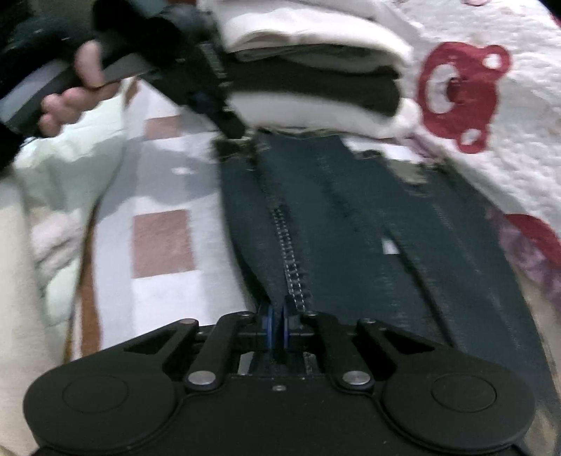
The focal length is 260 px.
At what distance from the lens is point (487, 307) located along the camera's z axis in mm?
237

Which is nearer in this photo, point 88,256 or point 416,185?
point 88,256

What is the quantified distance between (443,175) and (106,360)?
512 mm

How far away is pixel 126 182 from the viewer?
244mm

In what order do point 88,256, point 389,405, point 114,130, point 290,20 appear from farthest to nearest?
point 114,130, point 290,20, point 88,256, point 389,405

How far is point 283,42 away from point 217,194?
0.195 m

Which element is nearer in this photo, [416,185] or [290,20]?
[290,20]

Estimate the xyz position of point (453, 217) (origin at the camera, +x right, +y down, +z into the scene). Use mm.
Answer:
(261, -37, 324)

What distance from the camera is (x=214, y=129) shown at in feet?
1.093

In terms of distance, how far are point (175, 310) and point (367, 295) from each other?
0.160m

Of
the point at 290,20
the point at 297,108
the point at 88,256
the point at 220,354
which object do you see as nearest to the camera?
the point at 220,354

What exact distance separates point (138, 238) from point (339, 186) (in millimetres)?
224

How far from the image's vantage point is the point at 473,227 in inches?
12.79

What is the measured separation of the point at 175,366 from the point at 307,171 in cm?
27.7

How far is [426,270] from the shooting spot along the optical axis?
250 millimetres

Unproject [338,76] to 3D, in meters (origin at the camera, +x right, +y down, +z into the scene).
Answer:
(0.084, -0.237, 0.312)

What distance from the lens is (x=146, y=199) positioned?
236 millimetres

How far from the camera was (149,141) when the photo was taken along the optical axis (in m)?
0.294

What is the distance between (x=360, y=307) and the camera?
207 millimetres

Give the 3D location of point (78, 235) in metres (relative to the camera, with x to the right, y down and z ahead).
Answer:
(-0.161, -0.005, 0.162)

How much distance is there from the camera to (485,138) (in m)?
0.324

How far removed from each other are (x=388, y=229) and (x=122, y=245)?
0.895 ft

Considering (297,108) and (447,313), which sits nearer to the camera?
(447,313)
